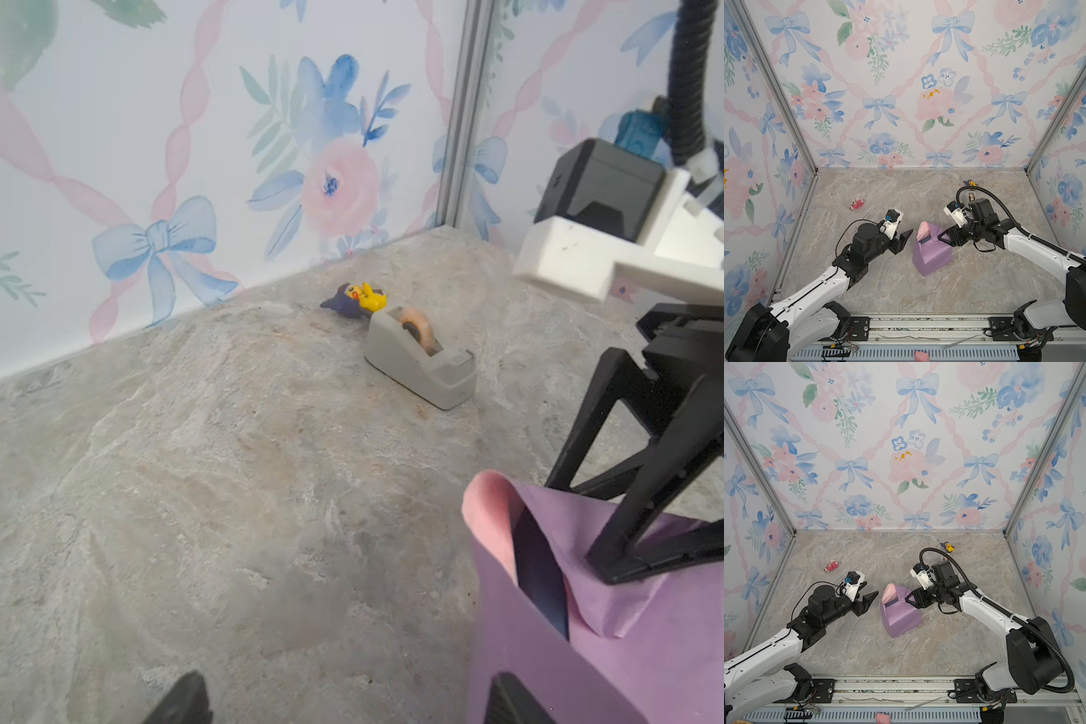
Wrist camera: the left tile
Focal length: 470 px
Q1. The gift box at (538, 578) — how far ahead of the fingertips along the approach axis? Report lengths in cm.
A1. 7.5 centimeters.

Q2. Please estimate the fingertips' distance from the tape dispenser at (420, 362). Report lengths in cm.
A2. 38.4 centimeters.

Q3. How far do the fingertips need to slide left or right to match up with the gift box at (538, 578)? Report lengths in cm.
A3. Right by 7.4 centimeters.

